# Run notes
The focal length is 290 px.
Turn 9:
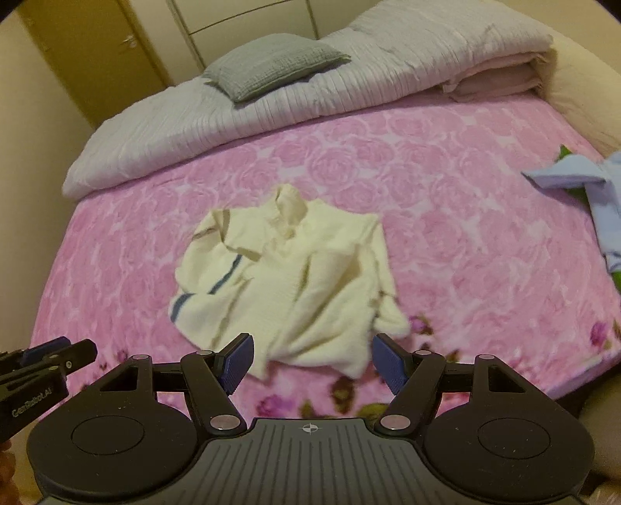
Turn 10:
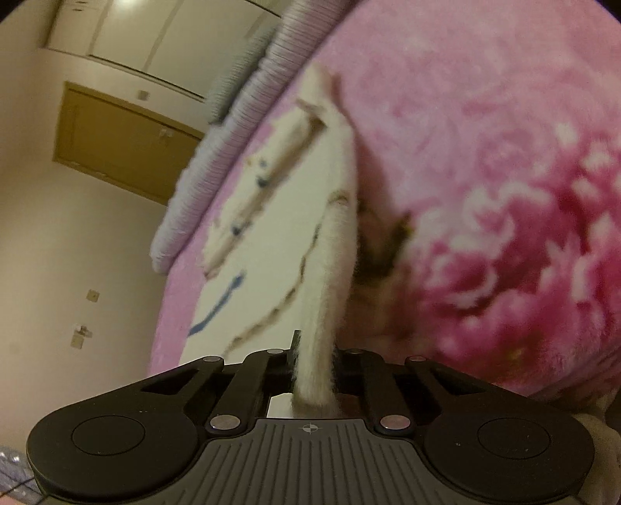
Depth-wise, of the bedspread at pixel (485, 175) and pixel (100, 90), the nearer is the bedspread at pixel (485, 175).
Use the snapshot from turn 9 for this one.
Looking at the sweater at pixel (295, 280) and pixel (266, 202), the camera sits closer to the sweater at pixel (295, 280).
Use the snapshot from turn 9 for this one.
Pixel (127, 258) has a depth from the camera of 28.5 in.
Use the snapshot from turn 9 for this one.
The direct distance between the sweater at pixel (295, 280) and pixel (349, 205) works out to 9.9 in.
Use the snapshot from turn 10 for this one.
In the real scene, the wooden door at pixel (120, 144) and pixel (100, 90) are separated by 22.4 in, point to point.
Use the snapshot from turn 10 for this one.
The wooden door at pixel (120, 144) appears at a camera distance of 79.4 in.
